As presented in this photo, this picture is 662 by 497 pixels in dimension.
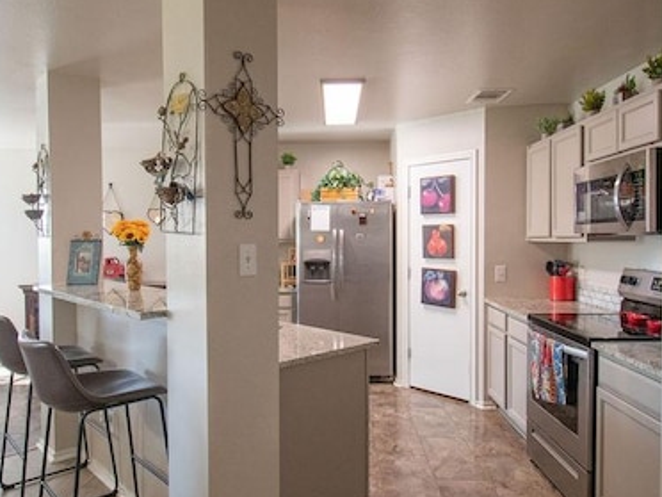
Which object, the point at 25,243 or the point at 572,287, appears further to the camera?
the point at 25,243

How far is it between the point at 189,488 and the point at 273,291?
2.59ft

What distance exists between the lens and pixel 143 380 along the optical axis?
2.29 m

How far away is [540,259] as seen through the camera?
4.21 metres

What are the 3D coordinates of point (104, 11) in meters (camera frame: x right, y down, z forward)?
(-1.04, -1.08, 2.35)

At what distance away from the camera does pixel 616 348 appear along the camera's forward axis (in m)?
2.34

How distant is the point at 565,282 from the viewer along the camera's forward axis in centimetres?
393

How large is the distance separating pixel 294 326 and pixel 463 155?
2.27 m

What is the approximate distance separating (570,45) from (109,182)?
480cm

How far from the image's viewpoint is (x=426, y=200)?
459 centimetres

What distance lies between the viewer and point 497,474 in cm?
303

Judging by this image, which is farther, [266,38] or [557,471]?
[557,471]

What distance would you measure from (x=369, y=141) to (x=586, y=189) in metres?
2.88

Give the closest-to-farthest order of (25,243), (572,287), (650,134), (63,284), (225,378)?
(225,378) → (650,134) → (63,284) → (572,287) → (25,243)

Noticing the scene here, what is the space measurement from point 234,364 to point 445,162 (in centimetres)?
315

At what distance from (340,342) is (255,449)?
0.66 meters

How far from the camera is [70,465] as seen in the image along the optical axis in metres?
3.15

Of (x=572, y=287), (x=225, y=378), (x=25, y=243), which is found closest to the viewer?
(x=225, y=378)

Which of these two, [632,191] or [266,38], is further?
[632,191]

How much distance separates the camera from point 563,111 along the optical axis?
4129 mm

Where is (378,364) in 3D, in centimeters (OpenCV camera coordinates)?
(43, 109, 491)

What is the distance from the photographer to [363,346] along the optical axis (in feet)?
7.91

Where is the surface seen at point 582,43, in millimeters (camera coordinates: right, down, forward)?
(1335, -1088, 2849)
